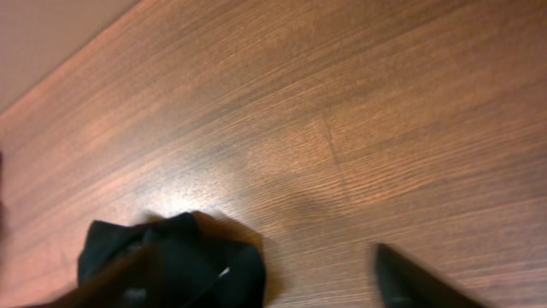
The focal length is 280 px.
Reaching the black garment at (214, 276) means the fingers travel 6 cm to the left, 17 cm down and 14 cm forward.
